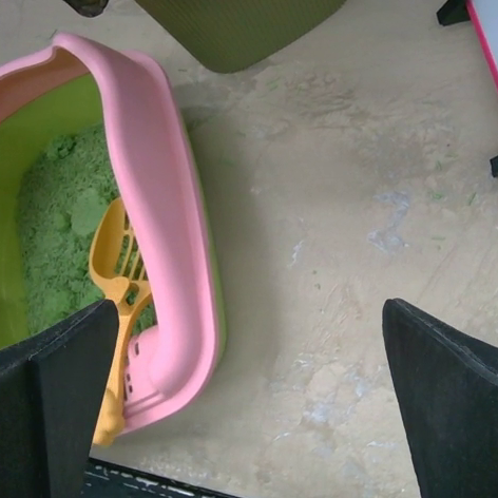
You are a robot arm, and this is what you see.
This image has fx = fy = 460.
Horizontally, the litter box at (11, 99) is offset from the gripper to the left.
The straight-line distance between the gripper tips and the orange slotted scoop at (126, 280) is 267 mm.
The forward distance from the fingertips along the gripper's axis to the litter box at (11, 99) is 327 mm.
